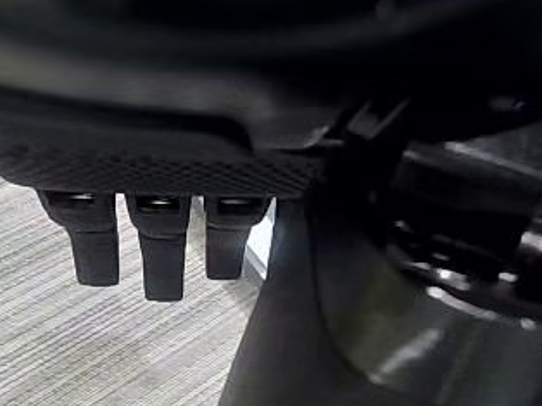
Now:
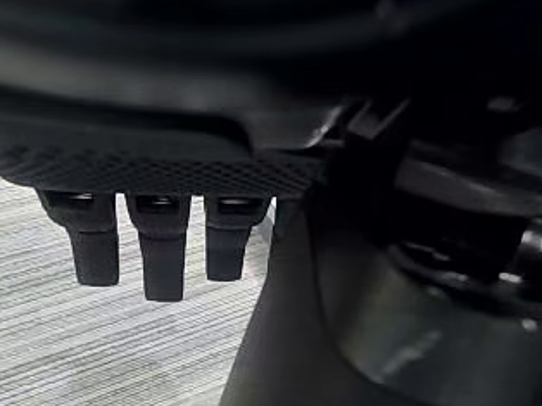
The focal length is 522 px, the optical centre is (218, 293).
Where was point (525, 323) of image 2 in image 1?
on the gripper
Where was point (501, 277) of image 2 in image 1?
on the gripper
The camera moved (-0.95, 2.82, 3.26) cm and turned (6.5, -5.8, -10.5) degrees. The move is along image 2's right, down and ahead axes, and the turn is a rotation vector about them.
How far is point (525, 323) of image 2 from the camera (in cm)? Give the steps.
In image 1: it moves with the camera, so can't triangulate
Estimated depth ~ 5.3 cm
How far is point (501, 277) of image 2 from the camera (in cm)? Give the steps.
In image 1: it moves with the camera, so can't triangulate
Estimated depth ~ 5.9 cm
